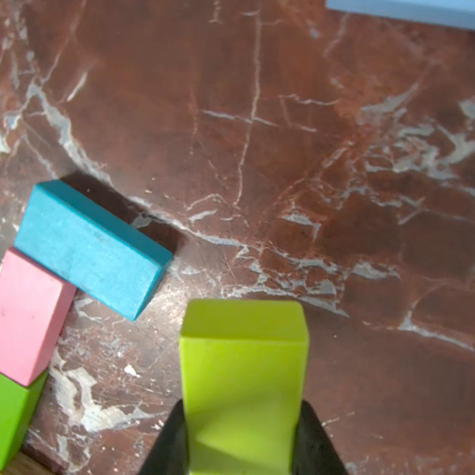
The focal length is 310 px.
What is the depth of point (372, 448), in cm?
15.3
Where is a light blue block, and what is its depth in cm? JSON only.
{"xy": [99, 254], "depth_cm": 12.9}
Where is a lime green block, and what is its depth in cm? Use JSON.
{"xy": [245, 340], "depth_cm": 7.2}
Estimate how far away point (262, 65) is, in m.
0.116
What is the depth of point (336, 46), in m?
0.112
